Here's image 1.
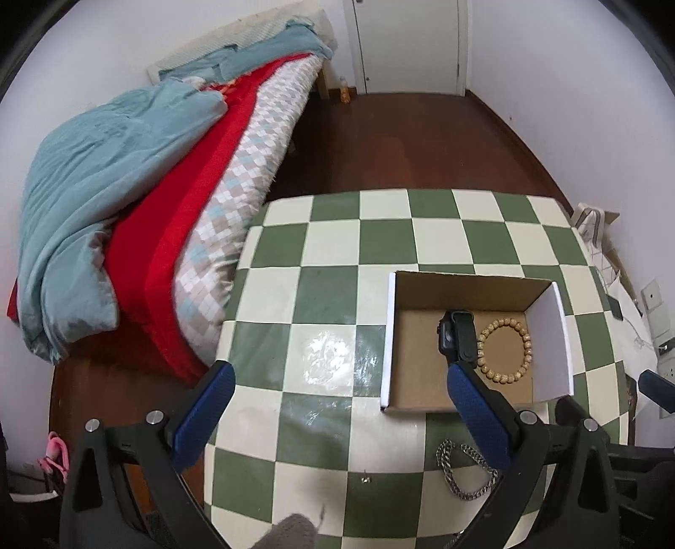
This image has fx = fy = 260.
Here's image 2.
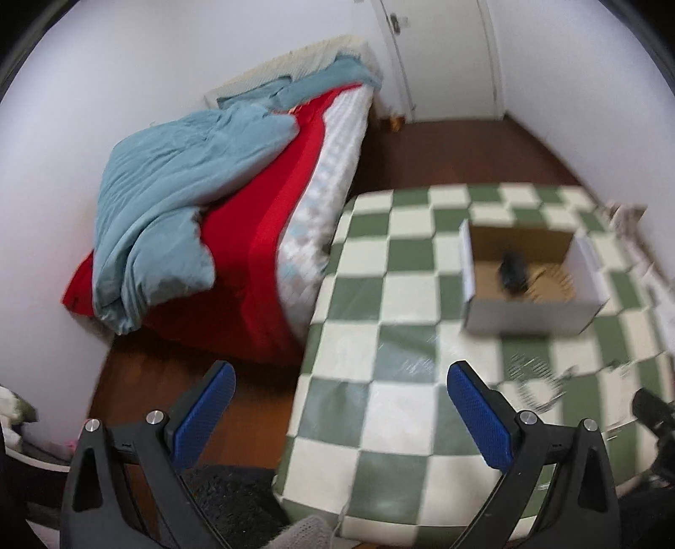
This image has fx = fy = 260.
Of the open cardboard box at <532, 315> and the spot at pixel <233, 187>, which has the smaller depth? the open cardboard box at <532, 315>
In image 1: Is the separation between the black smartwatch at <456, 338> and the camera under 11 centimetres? nope
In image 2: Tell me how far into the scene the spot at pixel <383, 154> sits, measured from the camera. 161.7 centimetres
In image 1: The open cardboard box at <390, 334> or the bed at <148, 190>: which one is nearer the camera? the open cardboard box
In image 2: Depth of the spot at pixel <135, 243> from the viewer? 41.5 centimetres
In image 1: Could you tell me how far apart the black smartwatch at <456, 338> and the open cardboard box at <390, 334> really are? 6.8 centimetres
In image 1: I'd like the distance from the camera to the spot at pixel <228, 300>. 33.5 centimetres
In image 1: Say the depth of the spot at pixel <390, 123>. 139.0 centimetres
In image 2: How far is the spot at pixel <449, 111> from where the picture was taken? 177.9 centimetres
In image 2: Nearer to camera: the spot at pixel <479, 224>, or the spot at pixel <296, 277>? the spot at pixel <479, 224>
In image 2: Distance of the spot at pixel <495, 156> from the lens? 128.2 centimetres
